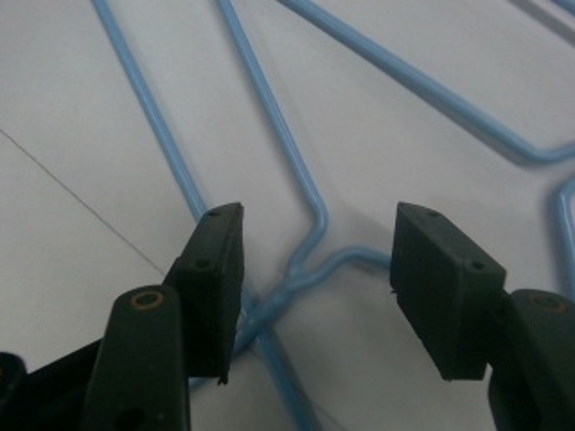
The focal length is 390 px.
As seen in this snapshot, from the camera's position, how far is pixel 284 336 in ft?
0.391

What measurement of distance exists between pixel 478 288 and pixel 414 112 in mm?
73

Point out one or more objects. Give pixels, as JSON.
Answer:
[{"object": "bent hanger wire", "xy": [299, 169]}]

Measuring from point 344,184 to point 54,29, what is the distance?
4.71 inches

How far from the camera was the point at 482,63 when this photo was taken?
125 millimetres

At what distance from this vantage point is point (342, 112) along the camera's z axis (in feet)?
0.417

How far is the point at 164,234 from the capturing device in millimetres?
127

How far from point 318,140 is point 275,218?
0.029 meters

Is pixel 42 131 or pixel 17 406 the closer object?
pixel 17 406

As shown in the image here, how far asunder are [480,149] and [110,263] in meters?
0.124

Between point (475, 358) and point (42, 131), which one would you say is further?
point (42, 131)

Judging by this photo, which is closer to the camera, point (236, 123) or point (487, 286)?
point (487, 286)

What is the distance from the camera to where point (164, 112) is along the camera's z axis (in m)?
0.133

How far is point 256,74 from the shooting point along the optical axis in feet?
0.429

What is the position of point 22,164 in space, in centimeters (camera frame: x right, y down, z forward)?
(-9.3, -1.8, 13.5)

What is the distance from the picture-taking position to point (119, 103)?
0.135 meters

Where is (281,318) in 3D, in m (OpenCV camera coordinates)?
(-0.002, 0.032, 0.120)

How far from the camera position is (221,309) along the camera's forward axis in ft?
0.239
